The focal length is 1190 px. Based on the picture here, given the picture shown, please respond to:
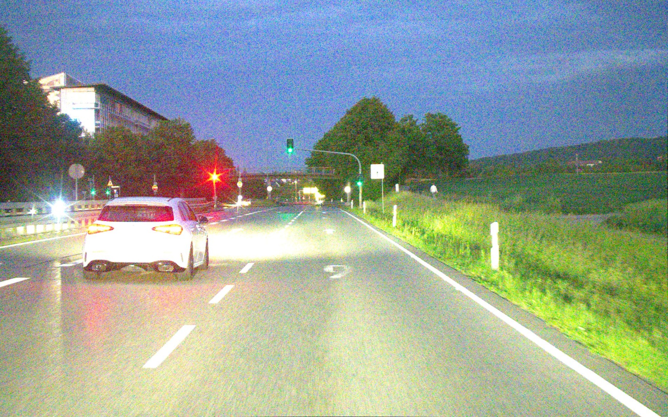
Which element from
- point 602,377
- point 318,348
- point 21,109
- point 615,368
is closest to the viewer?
point 602,377

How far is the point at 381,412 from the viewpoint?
8.38 m

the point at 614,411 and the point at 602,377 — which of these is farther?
the point at 602,377

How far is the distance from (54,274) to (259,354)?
441 inches

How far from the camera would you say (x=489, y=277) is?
21.9 m

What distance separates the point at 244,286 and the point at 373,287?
2.08 m

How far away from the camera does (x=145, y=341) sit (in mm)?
12144

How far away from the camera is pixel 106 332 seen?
42.4 ft

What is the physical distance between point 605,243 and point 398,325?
55.7 ft

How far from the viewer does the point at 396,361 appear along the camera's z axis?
1077cm

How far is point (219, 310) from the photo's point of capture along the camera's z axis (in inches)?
606

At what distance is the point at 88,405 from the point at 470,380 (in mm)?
3192

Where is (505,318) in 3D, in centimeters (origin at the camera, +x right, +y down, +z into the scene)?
(210, 138, 1447)

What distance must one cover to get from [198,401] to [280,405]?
613 mm

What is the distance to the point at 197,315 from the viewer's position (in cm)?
1476

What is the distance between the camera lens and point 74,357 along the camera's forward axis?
35.7 ft

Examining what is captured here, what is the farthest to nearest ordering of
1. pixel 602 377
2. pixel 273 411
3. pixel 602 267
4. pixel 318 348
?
pixel 602 267 → pixel 318 348 → pixel 602 377 → pixel 273 411

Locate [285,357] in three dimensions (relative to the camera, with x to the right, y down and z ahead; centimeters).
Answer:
(-43, 141, 1101)

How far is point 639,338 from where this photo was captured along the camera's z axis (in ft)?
41.4

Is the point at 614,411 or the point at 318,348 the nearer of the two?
the point at 614,411

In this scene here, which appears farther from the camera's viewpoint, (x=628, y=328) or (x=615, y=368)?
(x=628, y=328)

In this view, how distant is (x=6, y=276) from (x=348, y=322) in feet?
29.3

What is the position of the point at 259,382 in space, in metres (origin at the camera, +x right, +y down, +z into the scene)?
(-0.59, 1.43, 9.60)
